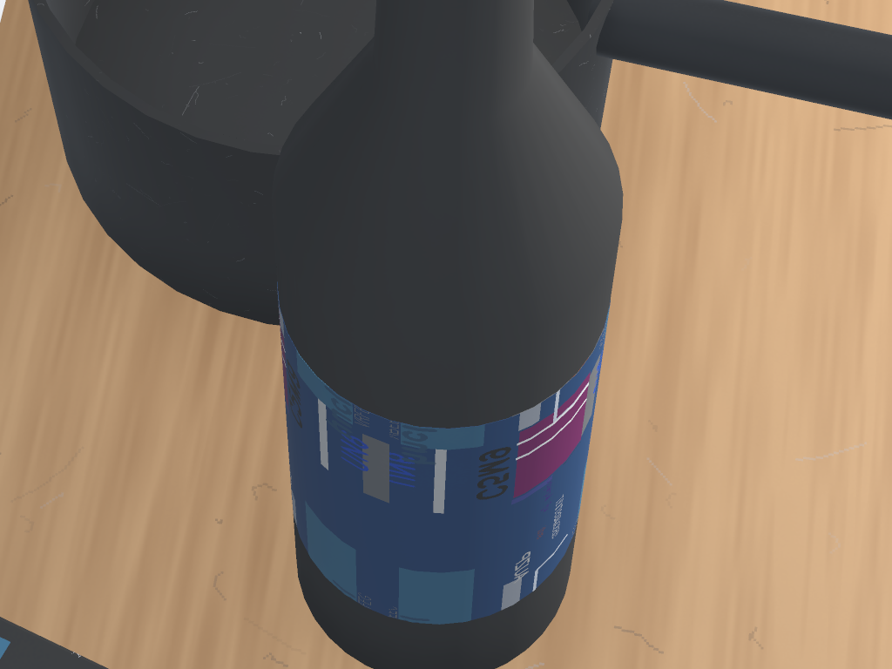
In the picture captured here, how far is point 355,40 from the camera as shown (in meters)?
0.823

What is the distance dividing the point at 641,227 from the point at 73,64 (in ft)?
0.599

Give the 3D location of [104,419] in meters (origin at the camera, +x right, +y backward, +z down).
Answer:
(-0.097, -0.763, 0.024)

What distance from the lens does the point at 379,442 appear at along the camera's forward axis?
0.608 meters

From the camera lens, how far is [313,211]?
22.13 inches

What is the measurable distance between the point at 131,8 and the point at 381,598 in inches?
9.24

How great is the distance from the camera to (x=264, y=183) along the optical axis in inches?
27.88

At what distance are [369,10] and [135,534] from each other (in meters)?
0.187

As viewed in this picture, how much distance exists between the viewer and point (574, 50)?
71.2 centimetres

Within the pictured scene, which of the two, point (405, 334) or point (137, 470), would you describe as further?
point (137, 470)

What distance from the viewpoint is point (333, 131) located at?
1.812 feet

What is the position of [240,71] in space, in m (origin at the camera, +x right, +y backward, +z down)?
(-0.062, -0.817, -0.080)

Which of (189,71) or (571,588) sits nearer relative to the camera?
(571,588)

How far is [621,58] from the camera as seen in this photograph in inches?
28.65

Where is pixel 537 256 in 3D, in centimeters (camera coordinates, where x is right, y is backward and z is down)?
(1.9, -55.6, -1.6)

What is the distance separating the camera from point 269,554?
2.440ft

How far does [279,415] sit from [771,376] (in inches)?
5.57

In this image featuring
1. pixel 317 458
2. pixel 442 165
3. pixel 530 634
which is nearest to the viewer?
pixel 442 165

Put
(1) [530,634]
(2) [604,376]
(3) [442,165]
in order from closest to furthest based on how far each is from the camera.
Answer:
(3) [442,165]
(1) [530,634]
(2) [604,376]

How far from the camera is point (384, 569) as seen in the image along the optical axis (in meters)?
0.667

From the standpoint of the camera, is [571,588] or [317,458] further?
[571,588]

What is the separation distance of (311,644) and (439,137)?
0.237m

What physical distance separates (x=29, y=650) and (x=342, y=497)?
12.1 cm
